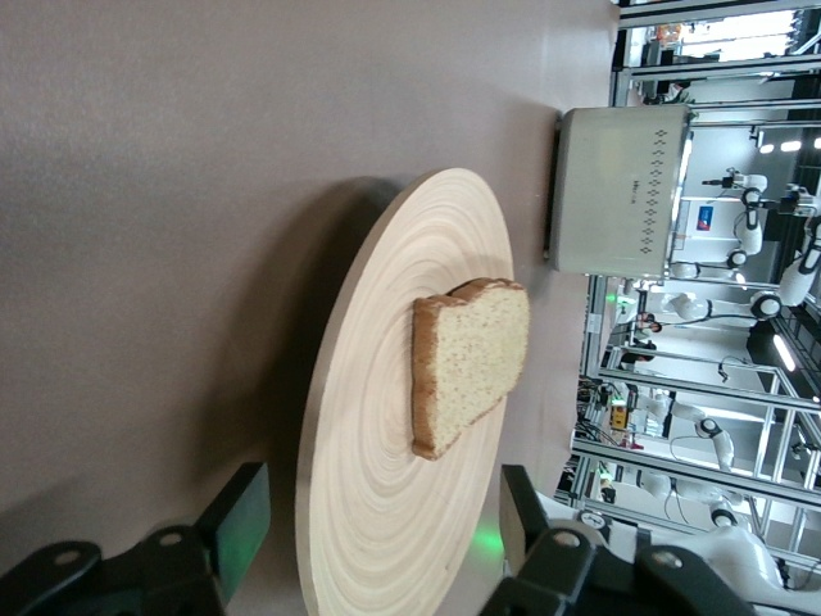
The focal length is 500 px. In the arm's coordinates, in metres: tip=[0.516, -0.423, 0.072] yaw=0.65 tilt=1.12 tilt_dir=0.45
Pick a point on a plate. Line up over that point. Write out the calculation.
Plate: at (423, 244)
Going straight down, the gripper lands at: (209, 448)
Gap right in the picture ~ 0.152 m
Gap up in the picture ~ 0.063 m
Picture right, in the arm's axes = (cos(yaw), sin(yaw)) = (cos(0.65), sin(0.65)) = (0.796, 0.605)
Picture up, in the arm's axes = (-sin(yaw), cos(yaw)) = (-0.605, 0.796)
Move = gap right * picture right + gap up * picture up = 0.152 * (0.796, 0.605) + 0.063 * (-0.605, 0.796) = (0.083, 0.142) m
Goal = tip + move = (0.516, -0.423) + (0.083, 0.142) = (0.599, -0.281) m
Distance to move = sqrt(0.083**2 + 0.142**2) = 0.164 m
Already lined up (within 0.02 m)? 0.164 >= 0.02, so no
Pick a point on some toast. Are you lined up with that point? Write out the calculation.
Toast: at (472, 361)
Going straight down, the gripper lands at: (209, 448)
Gap right in the picture ~ 0.207 m
Gap up in the picture ~ -0.030 m, after correcting for the viewing angle (in raw pixels, the point is above the landing spot)
Picture right, in the arm's axes = (cos(yaw), sin(yaw)) = (cos(0.65), sin(0.65)) = (0.796, 0.605)
Picture up, in the arm's axes = (-sin(yaw), cos(yaw)) = (-0.605, 0.796)
Move = gap right * picture right + gap up * picture up = 0.207 * (0.796, 0.605) + (-0.030) * (-0.605, 0.796) = (0.183, 0.101) m
Goal = tip + move = (0.516, -0.423) + (0.183, 0.101) = (0.699, -0.322) m
Distance to move = sqrt(0.183**2 + 0.101**2) = 0.209 m
Lined up (within 0.02 m)? 0.209 >= 0.02, so no
